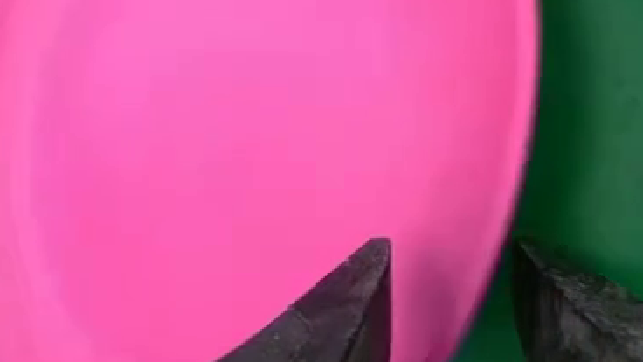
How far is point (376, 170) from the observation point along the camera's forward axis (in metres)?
0.124

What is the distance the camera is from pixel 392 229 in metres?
0.119

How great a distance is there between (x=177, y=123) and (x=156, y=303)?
0.048m

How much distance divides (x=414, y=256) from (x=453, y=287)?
0.45 inches

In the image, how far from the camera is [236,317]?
0.465ft

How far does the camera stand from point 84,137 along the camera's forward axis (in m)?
0.181

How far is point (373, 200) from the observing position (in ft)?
0.405

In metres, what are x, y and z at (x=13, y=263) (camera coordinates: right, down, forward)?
(-0.092, 0.025, 0.185)

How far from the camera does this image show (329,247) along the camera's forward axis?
12.9 cm

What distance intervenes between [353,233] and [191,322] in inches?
2.06

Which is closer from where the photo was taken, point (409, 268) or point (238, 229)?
point (409, 268)

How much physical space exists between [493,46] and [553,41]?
0.48 inches

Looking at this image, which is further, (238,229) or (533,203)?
(238,229)

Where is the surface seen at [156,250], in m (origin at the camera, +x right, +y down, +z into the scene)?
(-0.044, 0.019, 0.160)

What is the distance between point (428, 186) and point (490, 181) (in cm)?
1.5

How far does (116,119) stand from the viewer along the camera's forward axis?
17.5 centimetres

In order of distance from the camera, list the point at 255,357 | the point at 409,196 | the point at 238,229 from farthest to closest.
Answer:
the point at 238,229
the point at 409,196
the point at 255,357

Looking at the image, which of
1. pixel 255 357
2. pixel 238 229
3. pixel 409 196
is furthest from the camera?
pixel 238 229

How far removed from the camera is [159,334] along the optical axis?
155 millimetres

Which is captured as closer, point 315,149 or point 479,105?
point 479,105

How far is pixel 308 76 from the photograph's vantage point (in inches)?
5.45

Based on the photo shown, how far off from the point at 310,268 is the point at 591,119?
0.069m

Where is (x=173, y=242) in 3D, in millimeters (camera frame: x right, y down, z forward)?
(-38, 16, 157)
